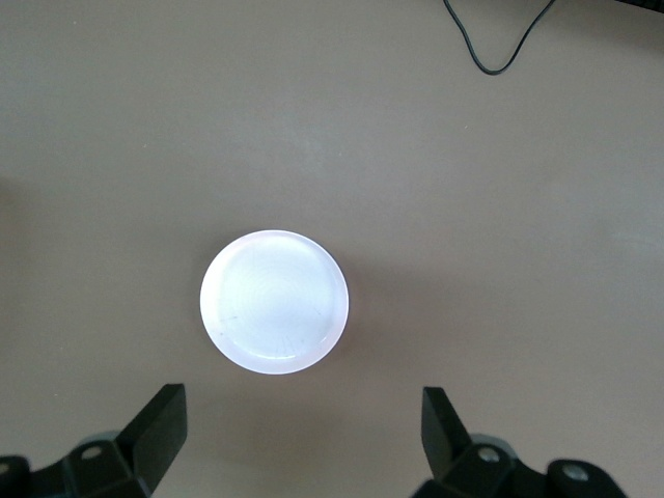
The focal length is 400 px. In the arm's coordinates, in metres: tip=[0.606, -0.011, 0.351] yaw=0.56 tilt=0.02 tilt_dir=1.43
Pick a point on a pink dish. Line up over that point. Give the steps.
Pink dish: at (275, 301)
Going straight down, the gripper lands at: (319, 271)
Gap right in the picture ≈ -0.057 m
Gap up in the picture ≈ -0.039 m
Picture right, in the arm's axes = (cos(yaw), sin(yaw)) = (cos(0.56), sin(0.56)) = (0.847, 0.531)
Picture up, in the arm's axes = (-sin(yaw), cos(yaw)) = (-0.531, 0.847)
Move = gap right * picture right + gap up * picture up = -0.057 * (0.847, 0.531) + (-0.039) * (-0.531, 0.847) = (-0.028, -0.063) m
New position = tip + move = (0.606, -0.011) + (-0.028, -0.063) = (0.578, -0.074) m
Distance to move = sqrt((-0.028)^2 + (-0.063)^2) = 0.069 m
Lined up already (within 0.02 m)? 0.069 >= 0.02, so no
